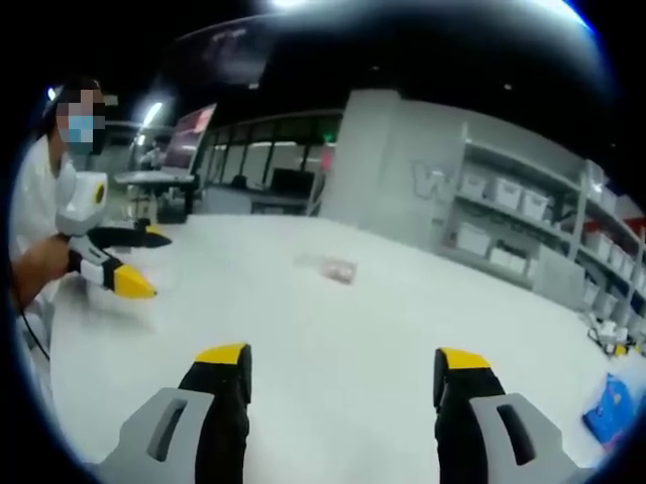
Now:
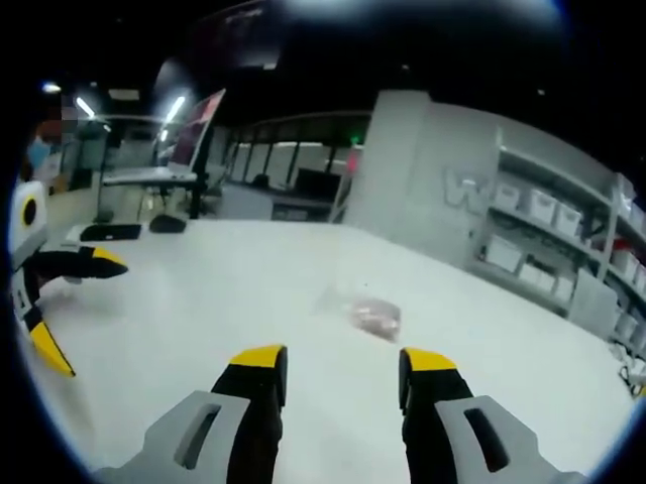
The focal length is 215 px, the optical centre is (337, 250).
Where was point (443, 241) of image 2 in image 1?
[415, 230]
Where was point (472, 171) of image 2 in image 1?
[439, 163]
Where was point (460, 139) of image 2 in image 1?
[429, 134]
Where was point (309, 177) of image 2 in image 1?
[284, 176]
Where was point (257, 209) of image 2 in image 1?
[237, 208]
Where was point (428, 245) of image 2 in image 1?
[400, 235]
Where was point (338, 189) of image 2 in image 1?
[313, 186]
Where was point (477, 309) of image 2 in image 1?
[430, 274]
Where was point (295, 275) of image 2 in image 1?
[278, 248]
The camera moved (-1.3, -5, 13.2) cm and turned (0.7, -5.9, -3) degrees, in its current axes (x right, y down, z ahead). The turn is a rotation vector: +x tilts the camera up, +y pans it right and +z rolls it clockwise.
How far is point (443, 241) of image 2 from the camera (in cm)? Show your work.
In image 1: (415, 230)
Lens distortion: too large to triangulate
Estimated depth ≈ 237.0 cm
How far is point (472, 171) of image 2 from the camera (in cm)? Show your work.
In image 1: (439, 163)
Lens distortion: too large to triangulate
Estimated depth ≈ 208.8 cm
